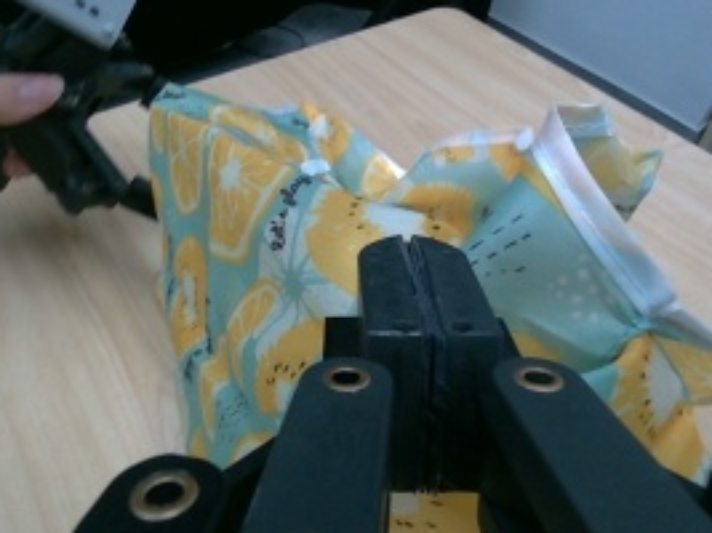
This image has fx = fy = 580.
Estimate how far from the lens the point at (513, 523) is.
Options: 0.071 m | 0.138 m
0.071 m
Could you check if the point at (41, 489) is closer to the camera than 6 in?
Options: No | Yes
No
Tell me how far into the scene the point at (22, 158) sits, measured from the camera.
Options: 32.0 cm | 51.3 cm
32.0 cm
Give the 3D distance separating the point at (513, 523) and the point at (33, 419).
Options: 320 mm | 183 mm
320 mm
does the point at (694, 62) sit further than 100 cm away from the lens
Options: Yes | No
Yes
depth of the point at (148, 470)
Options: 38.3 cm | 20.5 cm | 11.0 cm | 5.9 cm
5.9 cm
